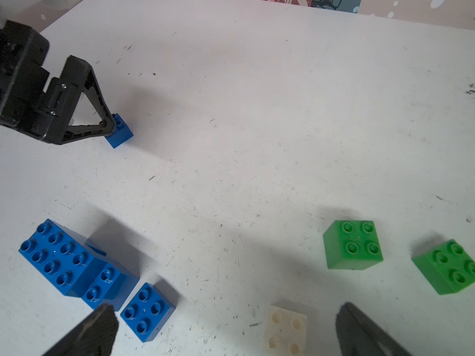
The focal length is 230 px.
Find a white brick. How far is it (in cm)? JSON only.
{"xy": [285, 330], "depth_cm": 17.6}
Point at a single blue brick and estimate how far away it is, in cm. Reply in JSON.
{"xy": [146, 311], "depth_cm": 19.3}
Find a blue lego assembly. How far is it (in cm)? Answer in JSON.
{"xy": [63, 255], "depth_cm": 18.4}
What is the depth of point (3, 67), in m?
0.158
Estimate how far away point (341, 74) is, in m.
0.335
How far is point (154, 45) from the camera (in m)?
0.416
